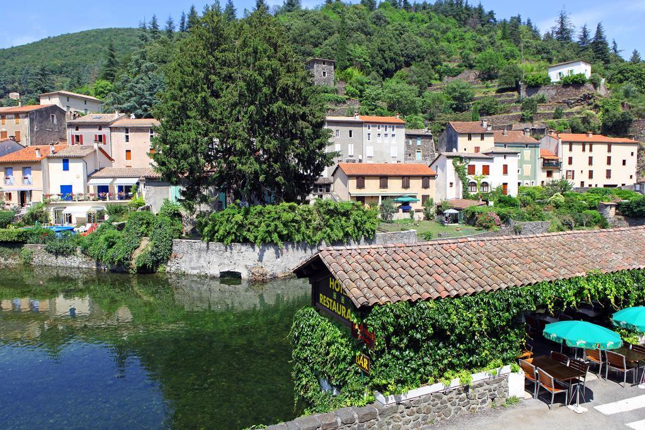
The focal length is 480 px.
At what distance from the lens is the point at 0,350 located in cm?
1831

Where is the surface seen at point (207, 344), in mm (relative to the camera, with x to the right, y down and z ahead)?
(-4513, 5094, 18719)

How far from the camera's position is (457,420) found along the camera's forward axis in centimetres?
994

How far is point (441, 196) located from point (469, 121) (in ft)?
101

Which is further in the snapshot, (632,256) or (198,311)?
(198,311)

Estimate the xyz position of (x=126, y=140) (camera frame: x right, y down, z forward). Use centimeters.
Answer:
(-2064, -791, 5031)

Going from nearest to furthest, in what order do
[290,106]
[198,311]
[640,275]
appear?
[640,275], [198,311], [290,106]

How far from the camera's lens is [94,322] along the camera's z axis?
21797 millimetres

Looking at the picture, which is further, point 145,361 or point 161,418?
point 145,361

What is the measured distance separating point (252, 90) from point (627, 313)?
79.3 ft

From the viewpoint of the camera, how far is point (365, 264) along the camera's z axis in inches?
413

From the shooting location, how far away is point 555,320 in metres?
13.8

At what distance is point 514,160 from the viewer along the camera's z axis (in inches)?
2047

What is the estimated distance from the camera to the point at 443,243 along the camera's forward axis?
11867 mm

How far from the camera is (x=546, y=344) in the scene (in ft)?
44.2

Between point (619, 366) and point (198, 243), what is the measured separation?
24956mm

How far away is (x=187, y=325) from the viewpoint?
2111 cm

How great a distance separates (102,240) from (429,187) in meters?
30.2

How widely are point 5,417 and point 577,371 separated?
48.5 feet

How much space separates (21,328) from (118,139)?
108ft

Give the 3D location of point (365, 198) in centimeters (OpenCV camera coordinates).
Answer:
(410, -164, 4597)

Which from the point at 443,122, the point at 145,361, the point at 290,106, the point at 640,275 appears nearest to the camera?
the point at 640,275
